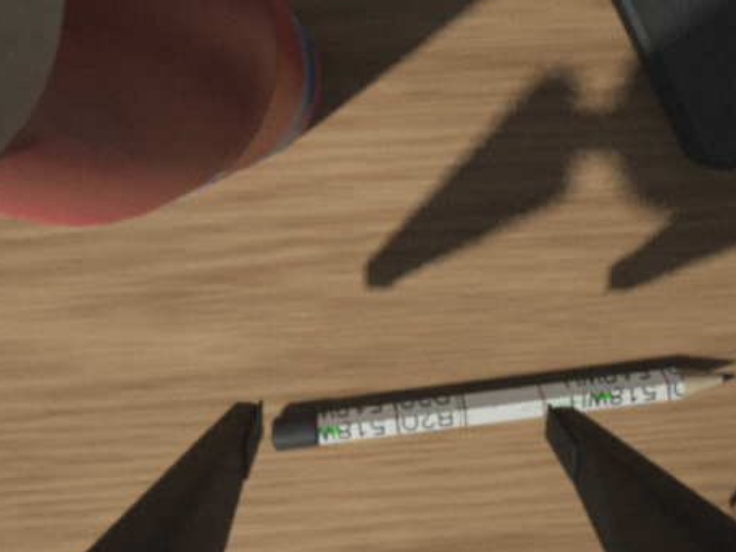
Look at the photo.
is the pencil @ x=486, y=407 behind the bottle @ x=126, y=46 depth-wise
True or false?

true

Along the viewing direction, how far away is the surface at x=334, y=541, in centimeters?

~18.7cm

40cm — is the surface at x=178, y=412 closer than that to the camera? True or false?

true

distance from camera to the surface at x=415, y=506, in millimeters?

~184mm

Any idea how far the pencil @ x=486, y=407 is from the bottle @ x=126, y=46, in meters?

~0.145m

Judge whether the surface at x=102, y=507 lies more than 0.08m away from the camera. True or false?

true

